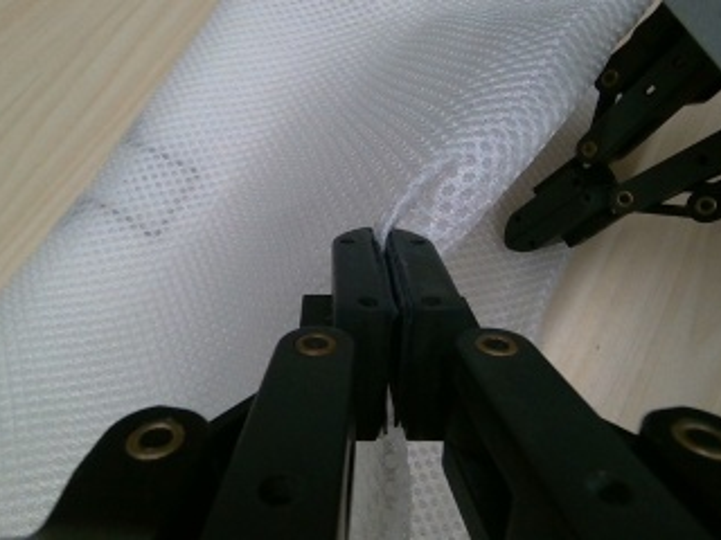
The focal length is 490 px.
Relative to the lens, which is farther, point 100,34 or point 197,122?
point 100,34

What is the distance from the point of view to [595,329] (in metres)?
0.20

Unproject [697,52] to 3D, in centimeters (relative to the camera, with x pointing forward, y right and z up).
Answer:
(13.7, 9.3, 6.0)

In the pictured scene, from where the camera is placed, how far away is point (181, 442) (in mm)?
59

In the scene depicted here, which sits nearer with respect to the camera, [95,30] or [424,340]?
[424,340]

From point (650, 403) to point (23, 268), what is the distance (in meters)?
0.25

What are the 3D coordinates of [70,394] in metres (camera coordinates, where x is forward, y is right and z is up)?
(0.168, -0.102, -0.044)

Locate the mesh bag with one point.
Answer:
[260,167]

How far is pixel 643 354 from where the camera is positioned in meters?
0.19

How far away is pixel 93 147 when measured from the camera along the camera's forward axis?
21.8 centimetres

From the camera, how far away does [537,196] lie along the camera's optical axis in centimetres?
18.3

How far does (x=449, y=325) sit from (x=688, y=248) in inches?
7.09

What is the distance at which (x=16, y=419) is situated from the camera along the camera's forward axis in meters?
0.16

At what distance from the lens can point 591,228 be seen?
0.17 m

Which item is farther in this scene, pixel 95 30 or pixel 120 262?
pixel 95 30

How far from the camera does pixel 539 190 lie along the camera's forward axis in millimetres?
185

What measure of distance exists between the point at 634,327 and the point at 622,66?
10.0cm

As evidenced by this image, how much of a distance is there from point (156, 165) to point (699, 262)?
0.23 metres
